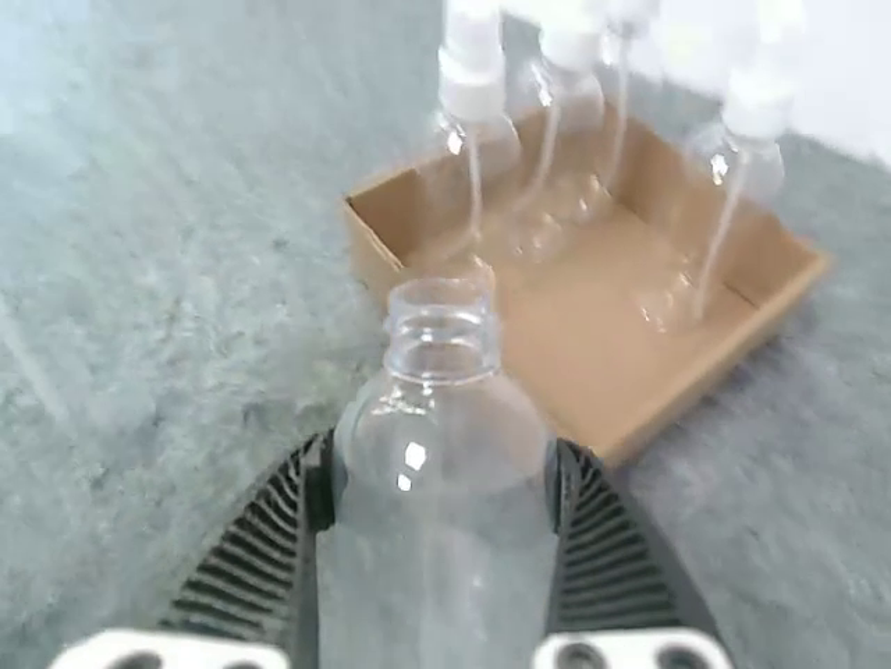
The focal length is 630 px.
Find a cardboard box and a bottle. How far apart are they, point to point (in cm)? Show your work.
Cardboard box: pixel (610, 379), depth: about 31.0 cm
Bottle: pixel (437, 549), depth: about 11.9 cm
Offset in the image plane: about 8.1 cm
Depth offset = 31.0 - 11.9 = 19.1 cm
Straight-line distance = sqrt(offset in the image plane^2 + depth offset^2) = sqrt(8.1^2 + 19.1^2) = 20.7 cm
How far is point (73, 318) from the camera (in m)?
0.303
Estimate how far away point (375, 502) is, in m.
0.118
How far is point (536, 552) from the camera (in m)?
0.125
